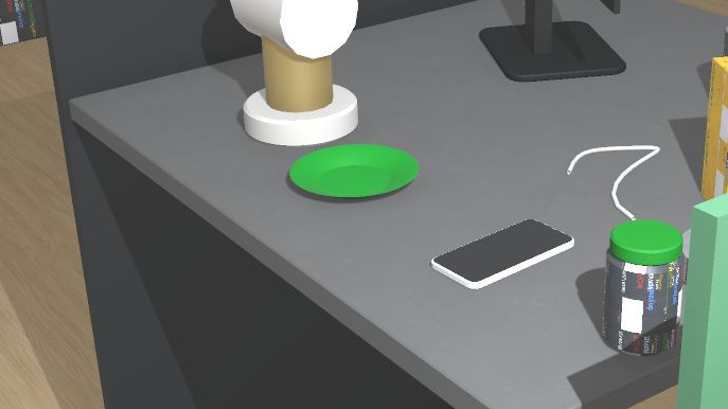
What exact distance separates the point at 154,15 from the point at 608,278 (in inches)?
35.19

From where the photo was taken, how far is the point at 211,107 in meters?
1.69

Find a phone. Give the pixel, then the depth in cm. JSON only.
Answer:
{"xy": [501, 253], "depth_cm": 127.1}

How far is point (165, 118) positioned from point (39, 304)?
4.235ft

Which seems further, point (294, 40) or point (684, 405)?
point (294, 40)

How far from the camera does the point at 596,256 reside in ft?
4.18

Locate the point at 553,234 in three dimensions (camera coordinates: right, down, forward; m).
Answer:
(0.194, 0.031, 1.303)

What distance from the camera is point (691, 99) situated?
164.9cm

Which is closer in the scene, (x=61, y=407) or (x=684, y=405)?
(x=684, y=405)

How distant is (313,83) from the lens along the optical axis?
5.095 ft

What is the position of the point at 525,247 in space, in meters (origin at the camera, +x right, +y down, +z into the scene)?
(0.162, 0.043, 1.281)

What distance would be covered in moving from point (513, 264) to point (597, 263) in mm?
86

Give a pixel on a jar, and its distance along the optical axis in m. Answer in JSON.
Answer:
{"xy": [643, 287], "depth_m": 1.071}

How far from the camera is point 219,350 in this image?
2.03 meters

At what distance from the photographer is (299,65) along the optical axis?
1538 millimetres

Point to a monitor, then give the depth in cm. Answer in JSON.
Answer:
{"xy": [568, 38], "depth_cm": 185.5}

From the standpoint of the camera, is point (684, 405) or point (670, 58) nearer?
point (684, 405)

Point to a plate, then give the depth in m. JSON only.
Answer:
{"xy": [354, 171], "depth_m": 1.476}

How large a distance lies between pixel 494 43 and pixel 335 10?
401 millimetres

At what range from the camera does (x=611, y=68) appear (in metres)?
1.74

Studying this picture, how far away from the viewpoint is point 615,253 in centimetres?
108.1
